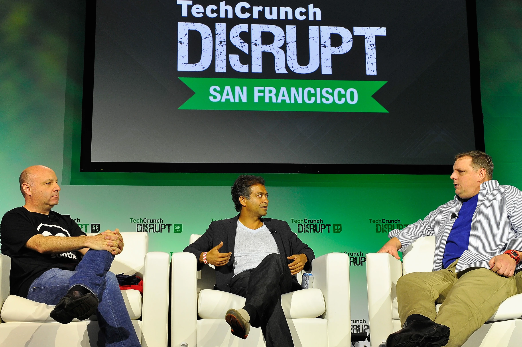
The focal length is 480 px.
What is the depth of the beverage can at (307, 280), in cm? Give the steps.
Edge pixels: (306, 272), (306, 288)
Actual size ≈ 9.3 cm
Size in the image = 288 - 272 = 16 px
Distance from the camera = focal length × actual size / size in the image = 480 × 9.3 / 16 = 279.0 cm
